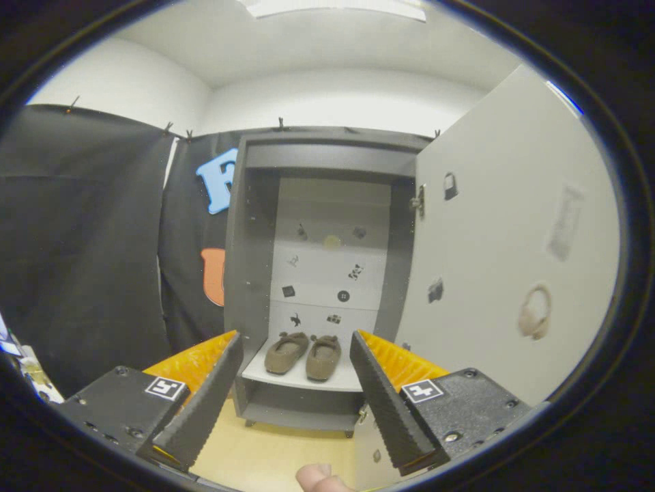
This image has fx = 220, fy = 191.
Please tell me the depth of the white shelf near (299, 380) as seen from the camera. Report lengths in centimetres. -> 44.4 cm
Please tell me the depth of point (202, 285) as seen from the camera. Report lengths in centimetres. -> 86.7 cm
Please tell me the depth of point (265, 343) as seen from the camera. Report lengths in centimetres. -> 61.4 cm
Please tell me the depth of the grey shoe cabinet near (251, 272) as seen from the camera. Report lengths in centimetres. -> 48.6 cm
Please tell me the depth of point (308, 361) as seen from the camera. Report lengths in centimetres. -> 47.0 cm
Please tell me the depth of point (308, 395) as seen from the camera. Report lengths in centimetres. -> 58.2 cm
